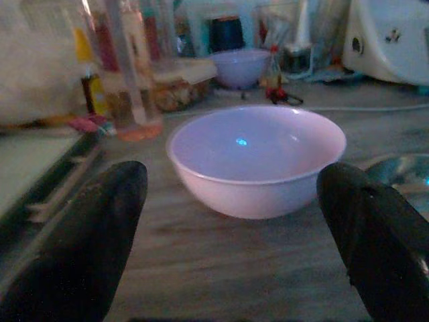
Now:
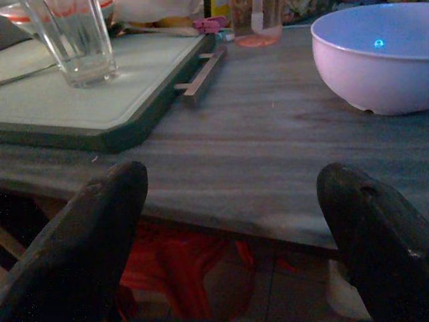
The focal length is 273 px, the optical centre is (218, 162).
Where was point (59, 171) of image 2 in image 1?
out of view
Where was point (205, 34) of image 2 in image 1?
[84, 133]
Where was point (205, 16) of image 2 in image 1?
[89, 111]
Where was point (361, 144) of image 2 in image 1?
[220, 260]
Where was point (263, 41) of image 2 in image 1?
[146, 134]
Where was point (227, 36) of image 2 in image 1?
[110, 131]
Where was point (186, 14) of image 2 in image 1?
[66, 112]
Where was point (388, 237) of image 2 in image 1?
on the gripper
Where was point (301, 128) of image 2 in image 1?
[161, 246]
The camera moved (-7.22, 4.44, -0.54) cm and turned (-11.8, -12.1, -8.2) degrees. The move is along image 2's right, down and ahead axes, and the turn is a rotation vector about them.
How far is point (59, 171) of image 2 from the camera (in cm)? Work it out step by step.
Match in image 1: out of view, so can't triangulate
Depth ~ 21.6 cm
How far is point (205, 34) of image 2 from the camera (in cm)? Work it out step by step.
Match in image 1: (84, 133)
Lens distortion: small
With the camera's turn undone = (84, 133) rotated by (11.8, 12.1, 8.2) degrees = (154, 64)
Parallax in x = 154 - 205 = -51 px
Pixels from centre = 154 - 218 = -64 px
Depth = (focal length * move right - pixels from centre * move ahead) / parallax = (273 * (-7.22) - (-64) * (-0.54)) / (-51) = (-1971.06 - 34.56) / (-51) = -2005.62 / (-51) = 39.3 cm
